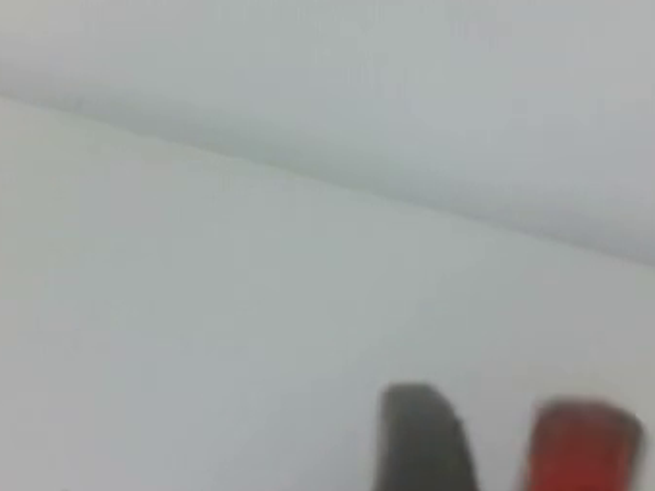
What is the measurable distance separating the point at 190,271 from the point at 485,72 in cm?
14.9

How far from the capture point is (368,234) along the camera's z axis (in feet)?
1.73

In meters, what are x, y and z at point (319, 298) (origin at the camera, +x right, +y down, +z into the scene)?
(-0.003, 0.022, 0.481)

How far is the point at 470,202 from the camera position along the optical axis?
1.741ft

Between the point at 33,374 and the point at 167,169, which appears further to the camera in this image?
the point at 167,169

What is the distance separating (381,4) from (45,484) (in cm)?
23.4

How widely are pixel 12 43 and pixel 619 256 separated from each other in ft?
1.06

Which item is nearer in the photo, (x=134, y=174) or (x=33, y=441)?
(x=33, y=441)

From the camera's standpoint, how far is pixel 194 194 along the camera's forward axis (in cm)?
56.5

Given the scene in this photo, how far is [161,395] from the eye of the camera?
42.8cm

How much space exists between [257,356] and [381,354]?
0.05 metres

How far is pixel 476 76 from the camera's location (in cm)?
48.2

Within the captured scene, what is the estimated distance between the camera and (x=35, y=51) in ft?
1.97

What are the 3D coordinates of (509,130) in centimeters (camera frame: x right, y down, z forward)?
(7.4, -4.7, 49.1)

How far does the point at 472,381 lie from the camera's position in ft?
1.41

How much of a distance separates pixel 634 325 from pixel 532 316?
37 millimetres

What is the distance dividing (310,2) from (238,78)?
0.06m

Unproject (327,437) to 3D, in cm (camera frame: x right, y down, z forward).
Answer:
(0.0, 6.6, 40.3)

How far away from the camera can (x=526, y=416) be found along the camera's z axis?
1.352 feet

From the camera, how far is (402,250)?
513 millimetres

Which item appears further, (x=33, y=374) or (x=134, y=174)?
(x=134, y=174)
